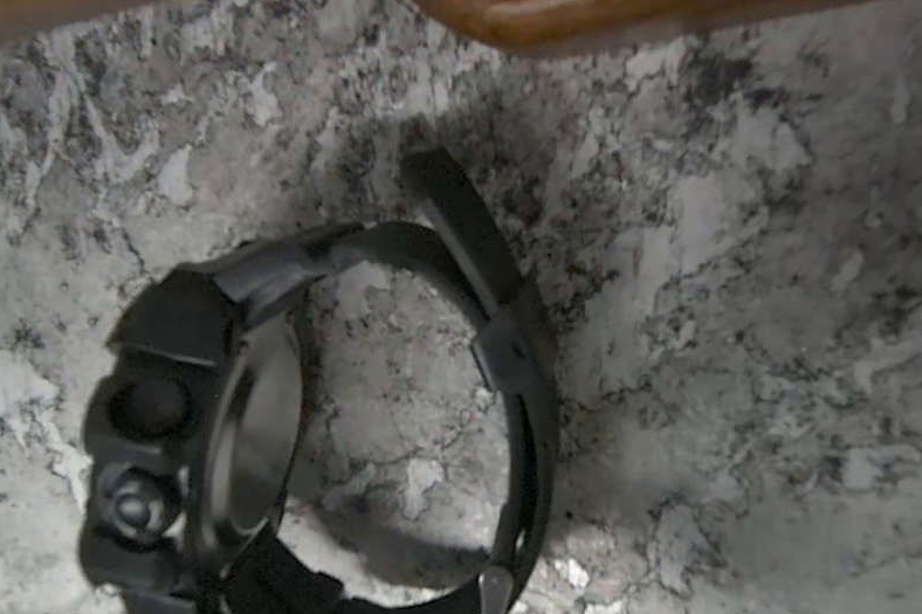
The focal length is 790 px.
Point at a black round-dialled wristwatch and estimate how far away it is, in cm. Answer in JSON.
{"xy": [197, 406], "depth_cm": 10.8}
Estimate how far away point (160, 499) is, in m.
0.108
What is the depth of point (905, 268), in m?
0.116
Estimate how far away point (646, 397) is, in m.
0.133
